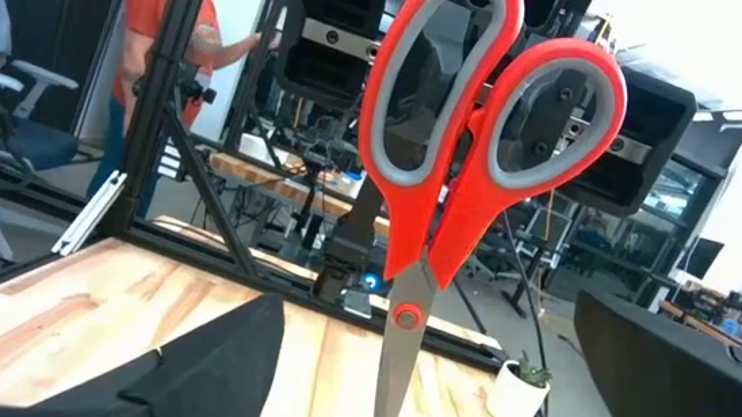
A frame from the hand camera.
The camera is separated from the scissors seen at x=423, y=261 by 0.14 meters.
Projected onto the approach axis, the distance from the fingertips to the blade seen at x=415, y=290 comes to 0.03 meters.
